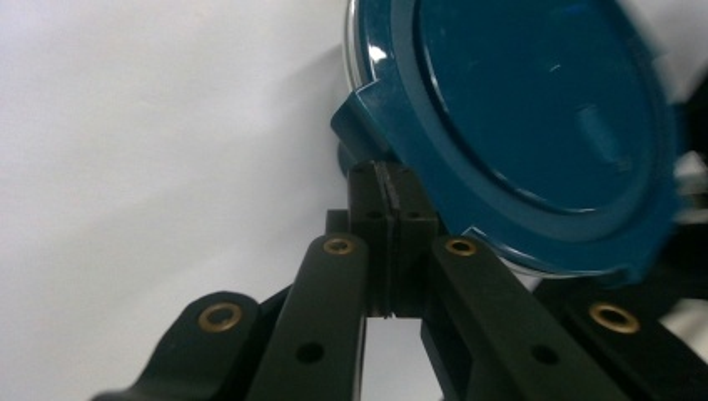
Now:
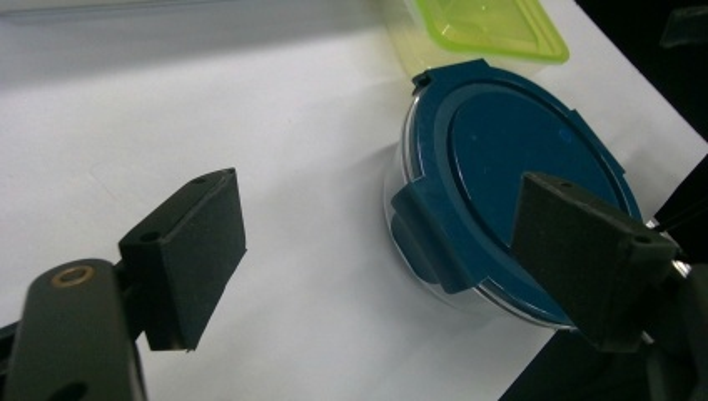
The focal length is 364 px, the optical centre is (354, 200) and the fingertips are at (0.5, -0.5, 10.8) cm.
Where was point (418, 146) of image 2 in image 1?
[366, 35]
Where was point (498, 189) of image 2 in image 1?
[491, 93]
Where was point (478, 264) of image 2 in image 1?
[458, 209]
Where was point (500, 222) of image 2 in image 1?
[491, 142]
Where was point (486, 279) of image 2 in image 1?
[470, 230]
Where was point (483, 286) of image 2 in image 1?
[465, 239]
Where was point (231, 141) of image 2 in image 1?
[113, 51]
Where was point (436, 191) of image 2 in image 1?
[395, 104]
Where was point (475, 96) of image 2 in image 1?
out of view
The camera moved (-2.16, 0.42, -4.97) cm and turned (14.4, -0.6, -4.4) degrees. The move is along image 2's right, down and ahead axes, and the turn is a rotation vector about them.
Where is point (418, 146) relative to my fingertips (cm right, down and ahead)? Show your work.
In image 1: (366, 35)
Lens distortion: small
With the camera's turn undone = (366, 35) rotated by (-14.4, 0.6, 4.4) degrees = (377, 137)
Disparity in x = 377 - 418 = -41 px
Pixels from centre = 377 - 354 = 23 px
Depth = (focal length * move right - pixels from centre * move ahead) / disparity = (364 * (-2.16) - 23 * (-4.97)) / (-41) = (-786.24 - (-114.31)) / (-41) = -671.93 / (-41) = 16.4 cm
Right of the camera = (x - centre x) * depth / focal length = (418 - 354) * 16.4 / 364 = 2.9 cm
Down from the camera = (y - centre y) * depth / focal length = (146 - 200) * 16.4 / 364 = -2.4 cm
From the fingertips = (right, down, depth) - fingertips = (2.9, -2.4, 16.4) - (0.5, -0.5, 10.8) = (2.4, -1.9, 5.6) cm
Between the fingers? no
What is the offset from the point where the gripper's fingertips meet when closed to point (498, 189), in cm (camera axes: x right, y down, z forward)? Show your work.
In image 1: (491, 93)
Lens distortion: small
With the camera's turn undone = (491, 93) rotated by (-14.4, 0.6, 4.4) degrees = (494, 198)
Disparity in y = 198 - 189 = 9 px, too small to triangulate
Depth: about 17.1 cm
Right of the camera = (x - centre x) * depth / focal length = (498 - 354) * 17.1 / 364 = 6.8 cm
Down from the camera = (y - centre y) * depth / focal length = (189 - 200) * 17.1 / 364 = -0.5 cm
From the fingertips = (right, down, depth) - fingertips = (6.8, -0.5, 17.1) - (0.5, -0.5, 10.8) = (6.3, 0.0, 6.3) cm
Between the fingers? no
